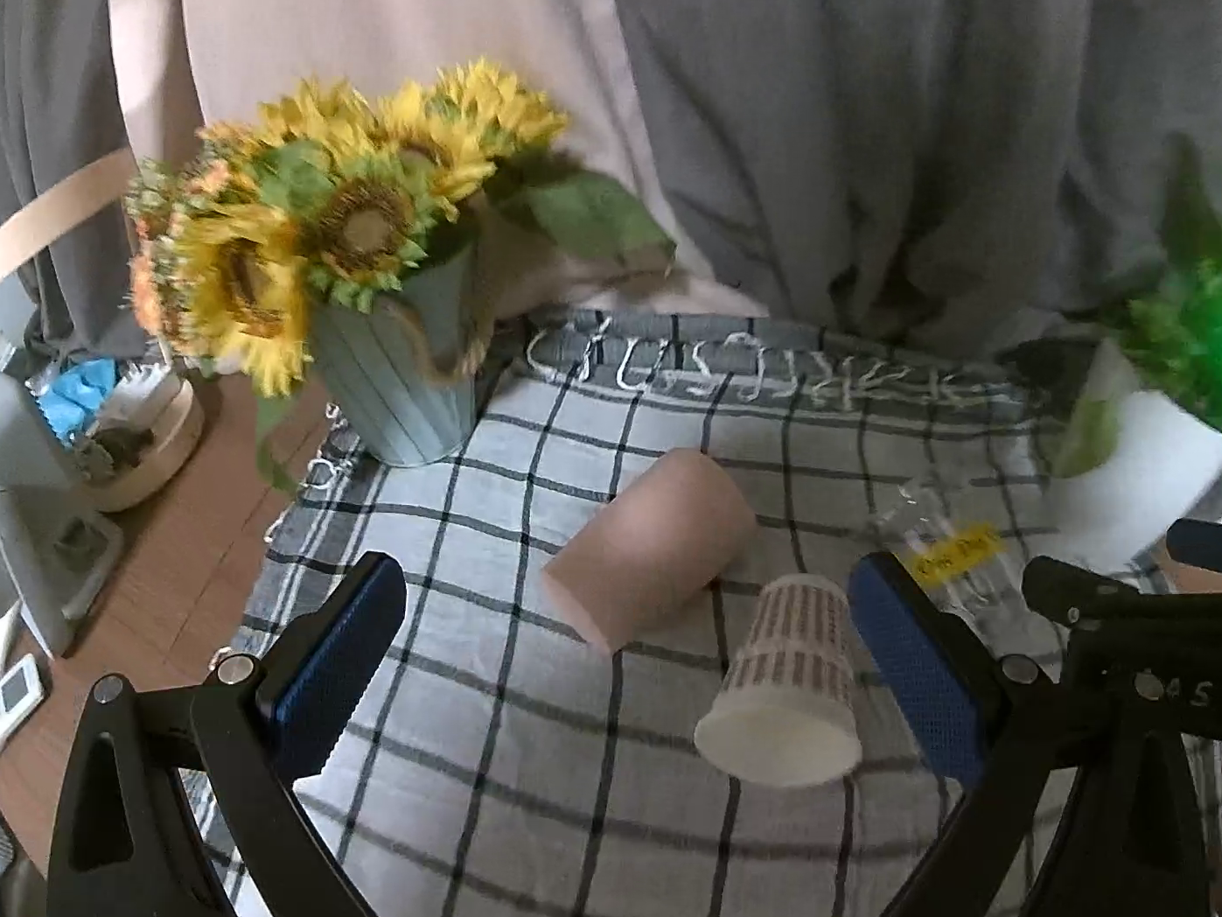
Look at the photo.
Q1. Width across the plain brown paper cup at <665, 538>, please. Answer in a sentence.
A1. The plain brown paper cup at <665, 538> has a width of 6.6 cm.

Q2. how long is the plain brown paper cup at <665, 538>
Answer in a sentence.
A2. Judging from the image, the plain brown paper cup at <665, 538> is about 11.5 cm long.

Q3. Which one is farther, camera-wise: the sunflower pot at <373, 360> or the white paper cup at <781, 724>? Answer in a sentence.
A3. Of the sunflower pot at <373, 360> and the white paper cup at <781, 724>, the one farther from the camera is the sunflower pot.

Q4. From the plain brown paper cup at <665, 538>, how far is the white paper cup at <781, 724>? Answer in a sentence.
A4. The white paper cup at <781, 724> lies at a distance from the plain brown paper cup at <665, 538> of about 11.1 cm.

